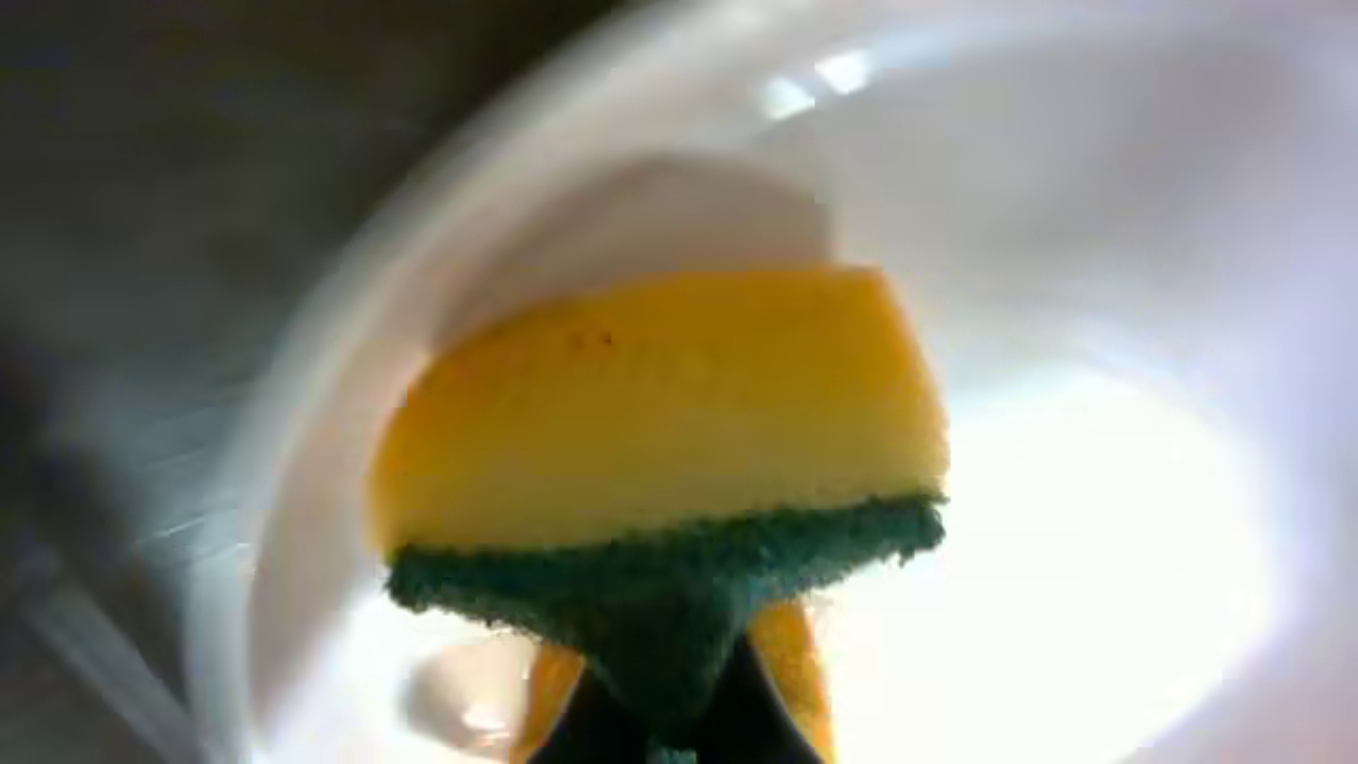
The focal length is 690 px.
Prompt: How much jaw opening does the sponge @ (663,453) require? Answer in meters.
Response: About 0.040 m, judging by the image.

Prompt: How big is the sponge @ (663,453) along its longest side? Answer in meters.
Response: Maybe 0.057 m.

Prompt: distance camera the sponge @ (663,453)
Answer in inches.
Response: Around 2.7 in.

